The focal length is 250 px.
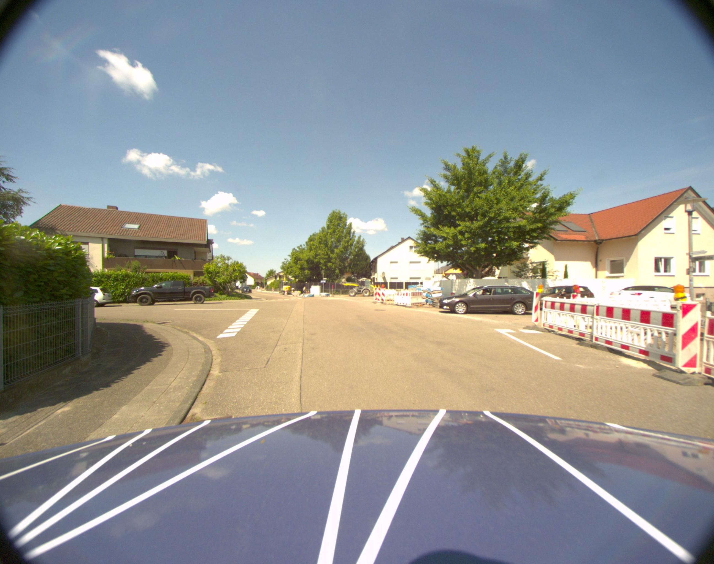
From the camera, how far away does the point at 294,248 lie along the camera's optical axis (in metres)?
53.9

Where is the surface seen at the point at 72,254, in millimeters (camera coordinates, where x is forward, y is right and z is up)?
(5010, -5724, 606)

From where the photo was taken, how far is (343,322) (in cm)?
1032

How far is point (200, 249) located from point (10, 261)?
3256 cm

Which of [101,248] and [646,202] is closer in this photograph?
[646,202]

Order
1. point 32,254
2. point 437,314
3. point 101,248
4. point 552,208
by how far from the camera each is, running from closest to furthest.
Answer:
point 32,254 → point 437,314 → point 552,208 → point 101,248

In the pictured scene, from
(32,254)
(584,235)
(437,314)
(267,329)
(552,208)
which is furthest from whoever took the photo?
(584,235)

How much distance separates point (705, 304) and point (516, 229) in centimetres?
846

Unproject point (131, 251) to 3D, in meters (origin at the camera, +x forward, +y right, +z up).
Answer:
(27.62, -24.96, 3.66)

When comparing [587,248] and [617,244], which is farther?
[587,248]

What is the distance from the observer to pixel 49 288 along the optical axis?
4079 mm

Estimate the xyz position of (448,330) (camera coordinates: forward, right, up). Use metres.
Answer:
(8.80, 3.17, -1.60)

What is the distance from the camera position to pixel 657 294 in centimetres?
1548

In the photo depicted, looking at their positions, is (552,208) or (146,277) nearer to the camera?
(552,208)

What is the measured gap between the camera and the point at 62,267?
4.32 m

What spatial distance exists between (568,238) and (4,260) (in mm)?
27614

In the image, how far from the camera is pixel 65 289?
4435mm

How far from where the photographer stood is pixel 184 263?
2848 cm

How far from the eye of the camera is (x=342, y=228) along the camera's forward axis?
137 ft

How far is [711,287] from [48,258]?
3569cm

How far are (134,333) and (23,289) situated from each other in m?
6.29

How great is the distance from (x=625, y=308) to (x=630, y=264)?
617 inches

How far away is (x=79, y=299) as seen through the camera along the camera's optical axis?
4708 mm
